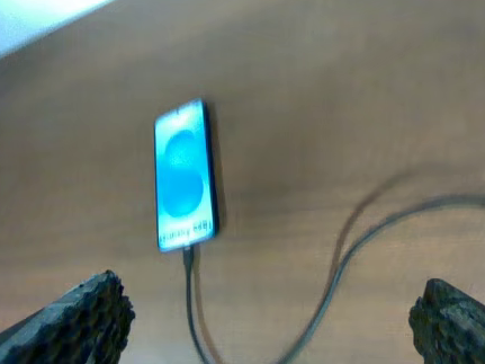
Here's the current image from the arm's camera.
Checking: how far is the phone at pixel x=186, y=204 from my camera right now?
Roughly 0.377 meters from the viewpoint.

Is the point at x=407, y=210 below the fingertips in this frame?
No.

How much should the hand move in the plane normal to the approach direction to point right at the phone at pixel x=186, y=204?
It's 0.093 meters left and 0.127 meters down.

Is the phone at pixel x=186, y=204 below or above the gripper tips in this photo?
The phone at pixel x=186, y=204 appears above the gripper tips in the photo.

